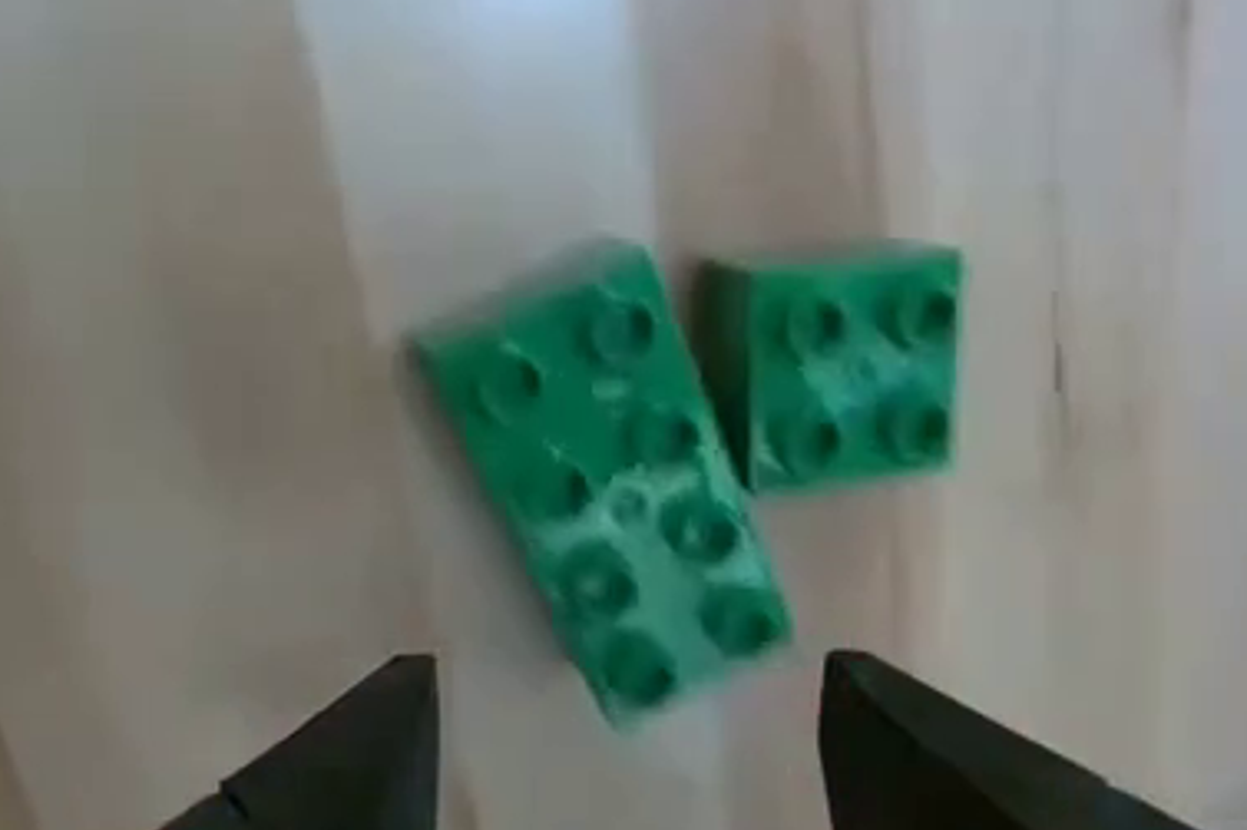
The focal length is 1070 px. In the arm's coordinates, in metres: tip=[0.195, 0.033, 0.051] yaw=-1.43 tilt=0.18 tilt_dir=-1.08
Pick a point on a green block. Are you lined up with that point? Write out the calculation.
Green block: at (560, 372)
Going straight down, the gripper lands at: (548, 561)
Gap right in the image ≈ 0.002 m
Gap up in the image ≈ 0.026 m
Image right, in the arm's axes = (cos(yaw), sin(yaw)) = (cos(-1.43), sin(-1.43)) = (0.140, -0.990)
Image up, in the arm's axes = (-sin(yaw), cos(yaw)) = (0.990, 0.140)
Move = gap right × image right + gap up × image up = 0.002 × (0.140, -0.990) + 0.026 × (0.990, 0.140) = (0.026, 0.002) m
New position = tip + move = (0.195, 0.033) + (0.026, 0.002) = (0.221, 0.035) m
Distance to move = √(0.026² + 0.002²) = 0.026 m
Lined up (within 0.02 m)? 0.026 ≥ 0.02, so no
